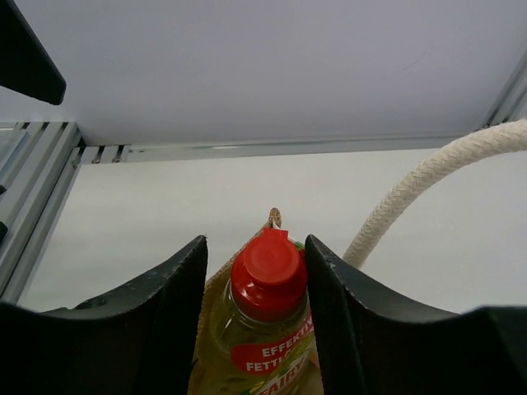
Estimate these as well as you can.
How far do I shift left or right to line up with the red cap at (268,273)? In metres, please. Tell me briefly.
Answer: I'd say 0.005 m to the right.
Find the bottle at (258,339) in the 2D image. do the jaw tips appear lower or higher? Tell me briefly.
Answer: The jaw tips are higher in the 2D image.
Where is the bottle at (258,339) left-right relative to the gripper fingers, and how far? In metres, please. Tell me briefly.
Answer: I'd say 0.002 m to the right.
